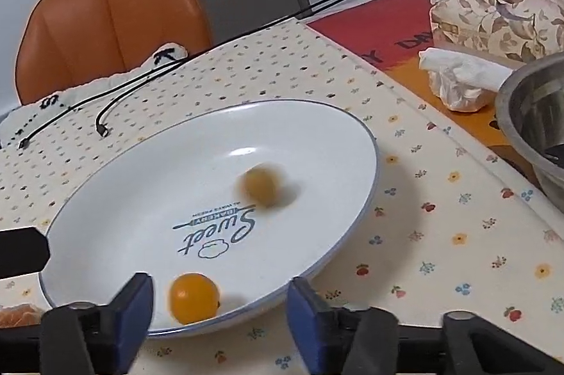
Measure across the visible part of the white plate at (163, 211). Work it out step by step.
Physical span ≈ 19.3 cm
Opposite edges: (44, 293), (377, 150)
Apparent span = √((377 − 44)² + (293 − 150)²) = 362 px
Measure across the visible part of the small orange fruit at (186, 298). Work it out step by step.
Physical span ≈ 2.3 cm
Opposite edges: (168, 298), (218, 298)
Apparent span = 218 − 168 = 50 px
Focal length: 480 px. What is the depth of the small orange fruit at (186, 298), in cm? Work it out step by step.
Depth = focal length × physical span ÷ apparent span = 480 × 2.3 ÷ 50 = 22.1 cm
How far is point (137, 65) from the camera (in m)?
1.010
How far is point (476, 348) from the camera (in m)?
0.078
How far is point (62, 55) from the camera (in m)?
1.015
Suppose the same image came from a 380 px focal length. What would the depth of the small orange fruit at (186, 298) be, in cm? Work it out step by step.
Depth = focal length × physical span ÷ apparent span = 380 × 2.3 ÷ 50 = 17.5 cm
